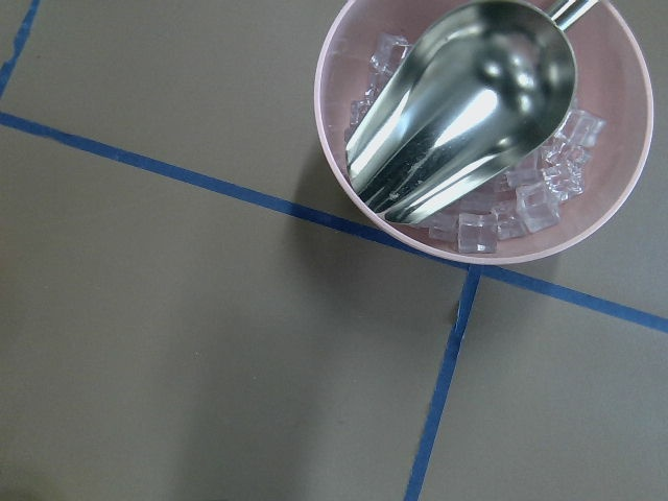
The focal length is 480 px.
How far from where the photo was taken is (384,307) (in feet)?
1.188

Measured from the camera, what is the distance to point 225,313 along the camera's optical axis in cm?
36.1

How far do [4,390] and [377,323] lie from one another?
278 millimetres

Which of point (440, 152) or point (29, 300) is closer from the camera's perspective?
point (440, 152)

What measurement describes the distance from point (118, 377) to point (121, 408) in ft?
0.074

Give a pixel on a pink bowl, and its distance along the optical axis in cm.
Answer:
(332, 104), 31.8 cm

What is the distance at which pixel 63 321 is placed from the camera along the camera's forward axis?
14.14 inches

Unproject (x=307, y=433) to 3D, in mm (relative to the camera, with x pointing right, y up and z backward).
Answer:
(-20, -134, -349)

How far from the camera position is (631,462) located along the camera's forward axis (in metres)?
0.347

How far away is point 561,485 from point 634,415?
0.244 ft

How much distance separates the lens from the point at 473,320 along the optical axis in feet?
1.184

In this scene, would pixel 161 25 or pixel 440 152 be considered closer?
pixel 440 152

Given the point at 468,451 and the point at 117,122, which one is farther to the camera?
the point at 117,122

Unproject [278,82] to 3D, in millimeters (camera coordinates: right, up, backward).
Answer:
(-46, 133, -387)

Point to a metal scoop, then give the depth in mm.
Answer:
(470, 94), 303 mm

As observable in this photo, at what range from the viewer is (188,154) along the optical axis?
0.378 metres

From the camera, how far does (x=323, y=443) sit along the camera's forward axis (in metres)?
0.348

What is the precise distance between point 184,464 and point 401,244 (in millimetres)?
225

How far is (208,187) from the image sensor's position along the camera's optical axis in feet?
1.229
